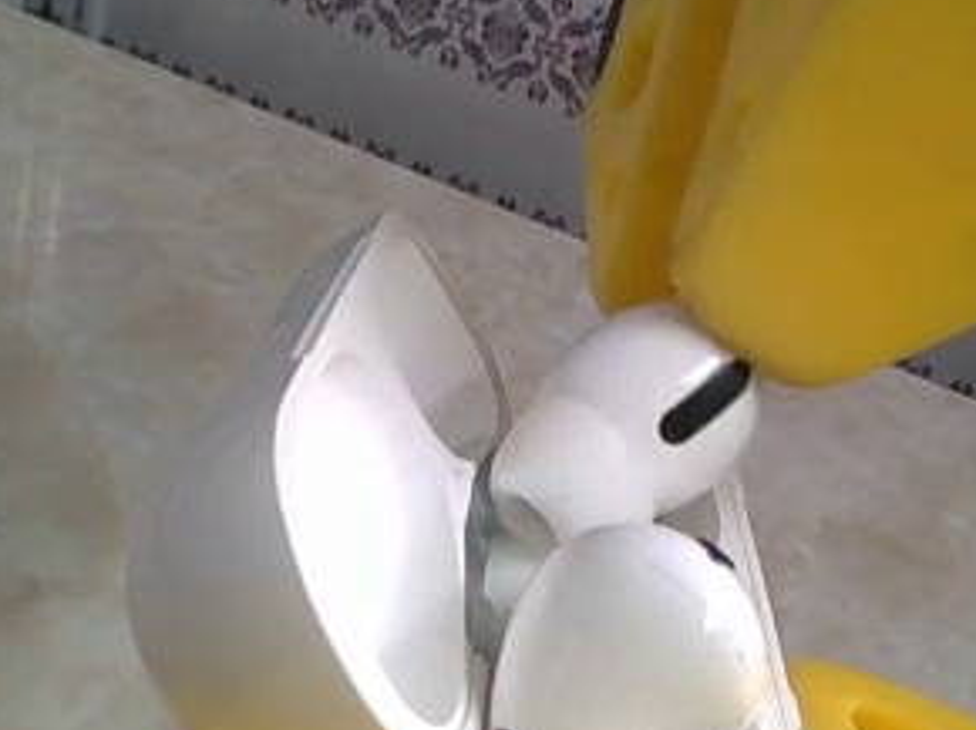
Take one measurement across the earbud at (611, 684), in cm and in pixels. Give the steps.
True size ~ 1.5 cm
Opposite edges: (496, 677), (768, 694)
Size in the image = sqrt((768 - 496)**2 + (694 - 677)**2) = 273 px
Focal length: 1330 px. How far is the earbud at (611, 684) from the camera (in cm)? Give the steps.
Depth = focal length * true size / size in the image = 1330 * 1.5 / 273 = 7.3 cm
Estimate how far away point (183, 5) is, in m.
0.858
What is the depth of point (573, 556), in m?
0.075
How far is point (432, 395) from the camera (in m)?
0.094
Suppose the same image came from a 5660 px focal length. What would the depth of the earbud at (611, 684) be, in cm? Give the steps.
Depth = focal length * true size / size in the image = 5660 * 1.5 / 273 = 31.1 cm
